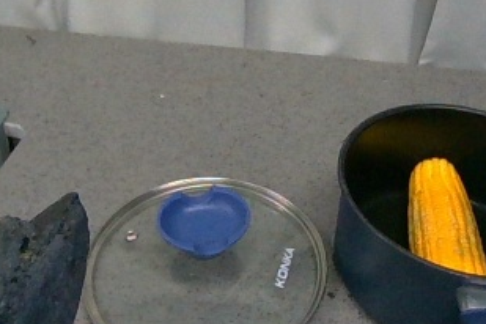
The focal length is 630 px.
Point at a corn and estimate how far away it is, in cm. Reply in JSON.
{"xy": [439, 211], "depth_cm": 43.3}
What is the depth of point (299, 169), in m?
0.554
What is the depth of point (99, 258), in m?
0.452
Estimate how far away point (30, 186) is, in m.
0.517
